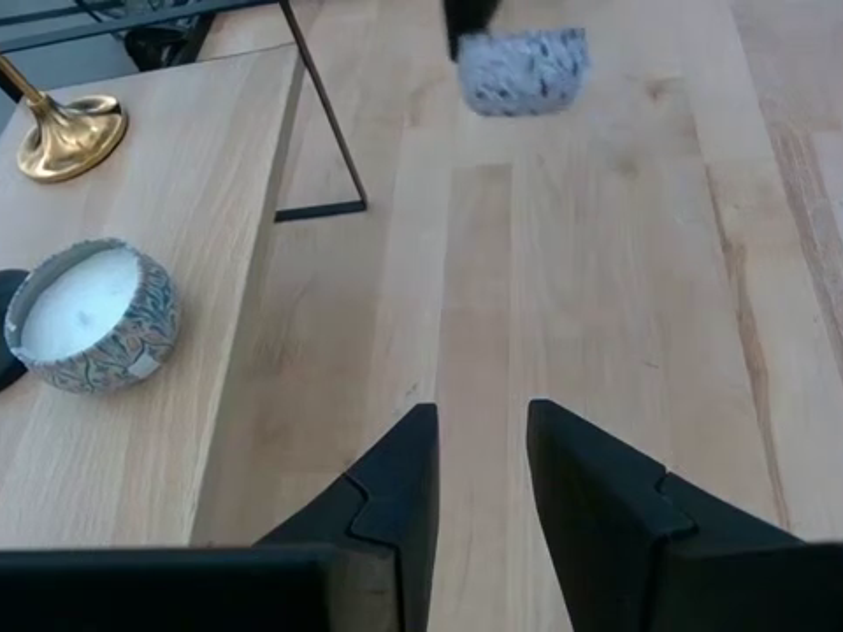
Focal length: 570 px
Q: How far in the gripper's pointing direction does the white tealight lie beyond the fingertips, in millimeters? Roughly is fine.
A: around 113 millimeters
Q: Could you tell me how far to the left or right the white tealight is from the fingers, in millimeters? Roughly is fine.
A: left by 145 millimeters
